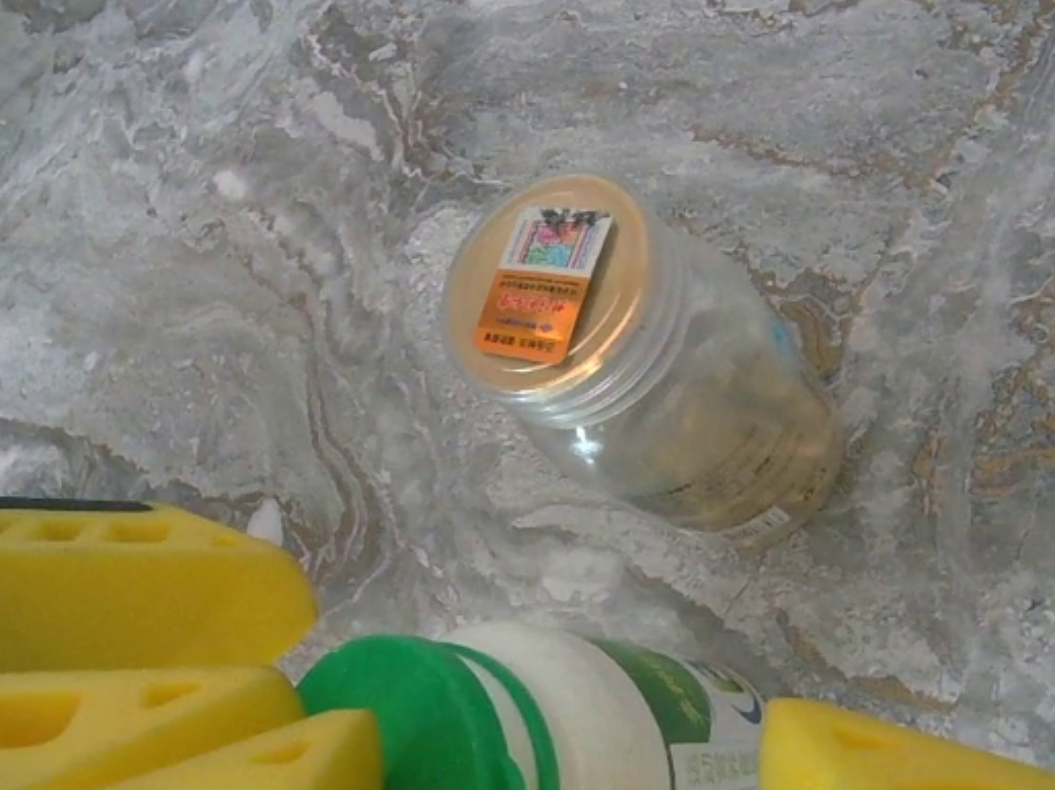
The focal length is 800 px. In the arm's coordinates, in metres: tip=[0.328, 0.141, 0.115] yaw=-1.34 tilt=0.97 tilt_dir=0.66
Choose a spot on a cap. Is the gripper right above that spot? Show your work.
Cap: pixel (430, 766)
Spot straight below the gripper: (657, 748)
Error right in the image ≈ -0.015 m
Error up in the image ≈ -0.003 m
Image right, in the arm's axes = (cos(yaw), sin(yaw)) = (cos(-1.34), sin(-1.34)) = (0.229, -0.973)
Image up, in the arm's axes = (-sin(yaw), cos(yaw)) = (0.973, 0.229)
Move = error right × image right + error up × image up = -0.015 × (0.229, -0.973) + (-0.003) × (0.973, 0.229) = (-0.006, 0.014) m
Target = tip + move = (0.328, 0.141) + (-0.006, 0.014) = (0.322, 0.155) m
Distance to move = √((-0.006)² + 0.014²) = 0.015 m
Lined up (within 0.02 m)? 0.015 < 0.02, so yes
